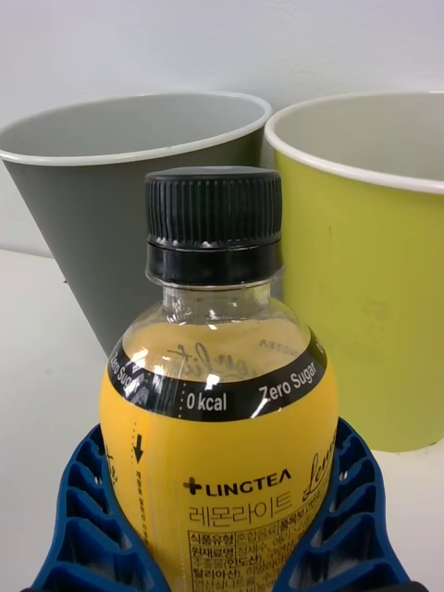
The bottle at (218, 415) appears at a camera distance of 7.8 cm.
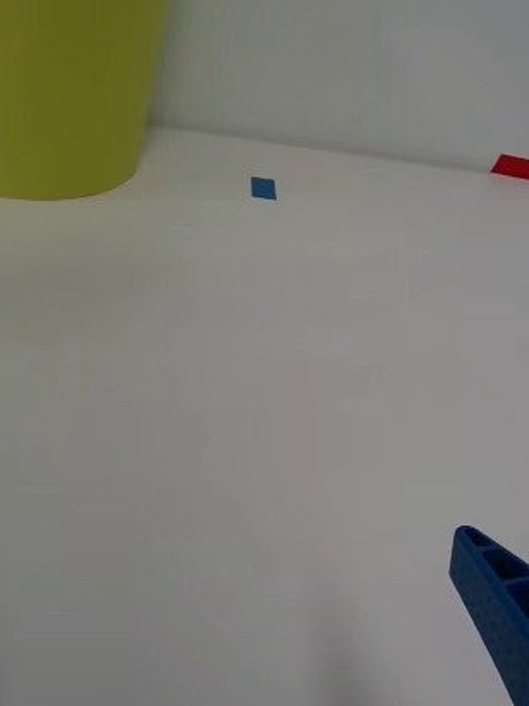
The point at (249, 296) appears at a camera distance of 39.4 cm.
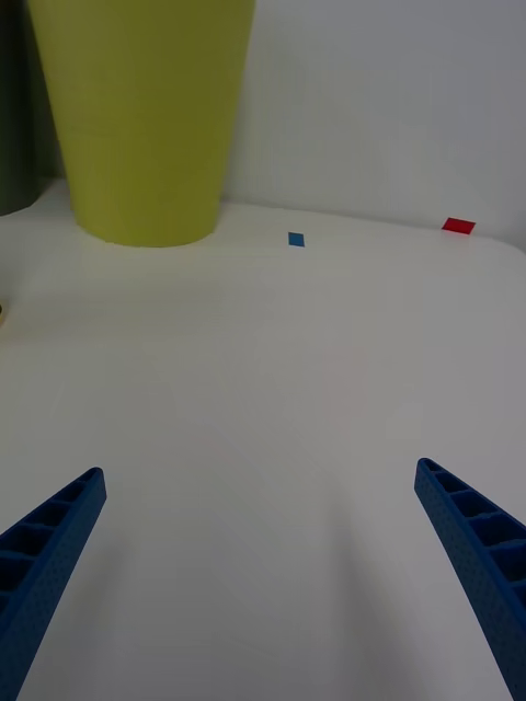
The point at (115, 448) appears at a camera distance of 24.4 cm.
